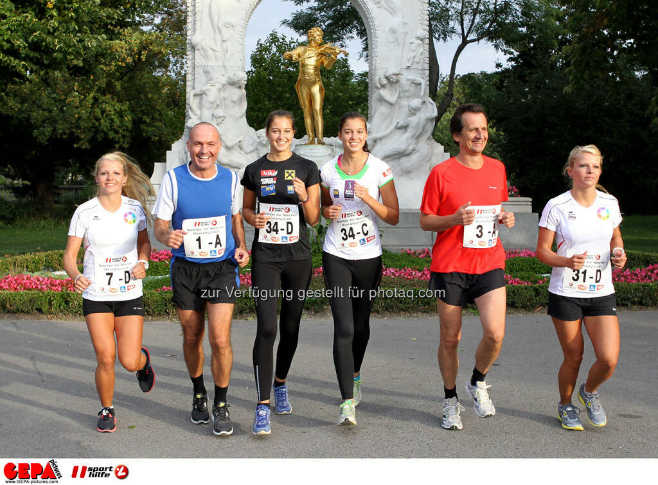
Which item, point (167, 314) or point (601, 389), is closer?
point (601, 389)

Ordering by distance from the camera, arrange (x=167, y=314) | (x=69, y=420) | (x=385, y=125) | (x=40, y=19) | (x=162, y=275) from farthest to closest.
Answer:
(x=40, y=19), (x=385, y=125), (x=162, y=275), (x=167, y=314), (x=69, y=420)

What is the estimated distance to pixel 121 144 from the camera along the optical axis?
2870 cm

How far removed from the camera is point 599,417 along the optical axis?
443 cm

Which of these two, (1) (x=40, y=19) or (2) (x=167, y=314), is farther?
(1) (x=40, y=19)

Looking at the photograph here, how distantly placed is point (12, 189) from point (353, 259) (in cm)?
3016

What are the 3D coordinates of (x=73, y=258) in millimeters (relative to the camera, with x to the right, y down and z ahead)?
(-1545, 97, 4496)

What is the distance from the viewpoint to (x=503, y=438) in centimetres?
422

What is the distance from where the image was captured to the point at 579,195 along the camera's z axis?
4523 millimetres

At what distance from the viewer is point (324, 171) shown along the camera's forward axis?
493 cm

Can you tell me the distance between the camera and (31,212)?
28.5 m

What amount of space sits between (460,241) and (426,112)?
11747mm

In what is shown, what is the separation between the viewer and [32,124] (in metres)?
26.6

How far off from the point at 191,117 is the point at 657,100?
950cm

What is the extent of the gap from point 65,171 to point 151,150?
330 inches

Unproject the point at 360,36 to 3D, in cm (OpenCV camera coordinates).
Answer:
(145, -938, 3381)

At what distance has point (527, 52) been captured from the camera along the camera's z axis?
34.4 m

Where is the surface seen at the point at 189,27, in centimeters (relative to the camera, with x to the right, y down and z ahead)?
(-296, -458, 1581)

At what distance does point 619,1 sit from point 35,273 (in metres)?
11.9

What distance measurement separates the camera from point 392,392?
5.28m

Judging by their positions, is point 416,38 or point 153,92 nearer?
point 416,38

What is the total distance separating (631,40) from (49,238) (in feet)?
52.6

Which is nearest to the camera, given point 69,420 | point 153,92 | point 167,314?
point 69,420
